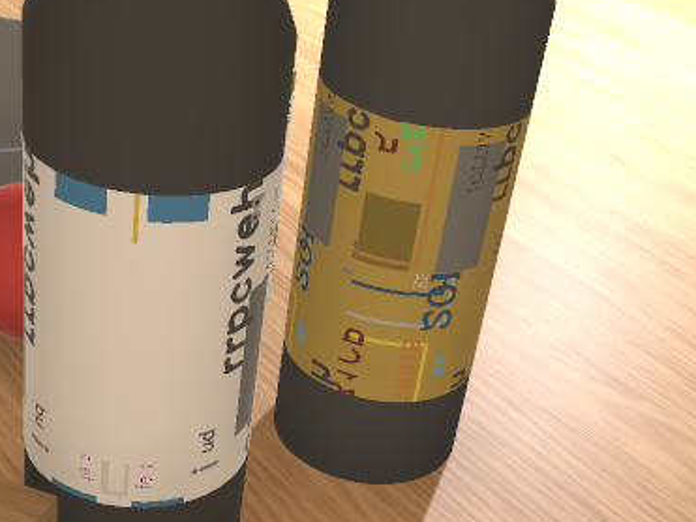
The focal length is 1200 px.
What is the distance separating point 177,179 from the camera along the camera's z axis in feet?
1.059

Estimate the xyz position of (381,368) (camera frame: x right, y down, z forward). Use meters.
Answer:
(0.012, 0.040, 0.439)

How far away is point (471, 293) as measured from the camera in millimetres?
436

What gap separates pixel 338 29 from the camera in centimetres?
39.9

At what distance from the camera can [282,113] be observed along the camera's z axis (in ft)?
1.117

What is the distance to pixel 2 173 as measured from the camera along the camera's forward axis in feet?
1.844

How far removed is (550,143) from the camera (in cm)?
79.7

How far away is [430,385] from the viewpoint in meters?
0.448

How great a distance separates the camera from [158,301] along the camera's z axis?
0.340 m

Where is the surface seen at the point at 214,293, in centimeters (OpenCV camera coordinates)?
(-3.8, 1.0, 34.7)

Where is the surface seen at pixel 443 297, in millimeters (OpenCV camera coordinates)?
(34, 13, 428)

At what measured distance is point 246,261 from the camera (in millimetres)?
351

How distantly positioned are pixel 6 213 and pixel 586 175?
0.398 m
